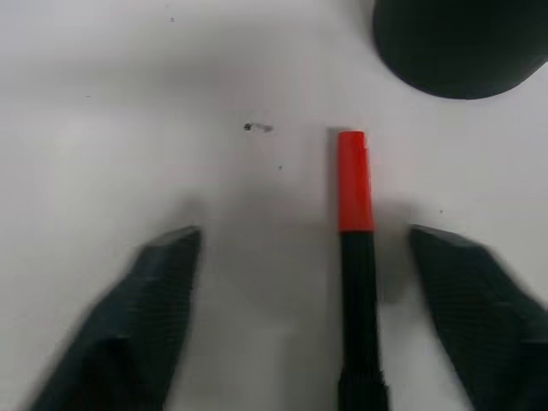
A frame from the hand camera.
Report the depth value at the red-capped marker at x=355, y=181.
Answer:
Looks like 10 centimetres.
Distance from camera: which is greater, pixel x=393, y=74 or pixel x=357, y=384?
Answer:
That would be pixel x=393, y=74.
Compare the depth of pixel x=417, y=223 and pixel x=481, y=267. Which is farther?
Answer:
Pixel x=417, y=223 is the farther one.
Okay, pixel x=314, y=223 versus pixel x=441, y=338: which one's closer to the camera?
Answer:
I'd say pixel x=441, y=338.
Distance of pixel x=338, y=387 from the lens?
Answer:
Approximately 9 centimetres.
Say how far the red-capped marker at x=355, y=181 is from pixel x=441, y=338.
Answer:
roughly 5 centimetres
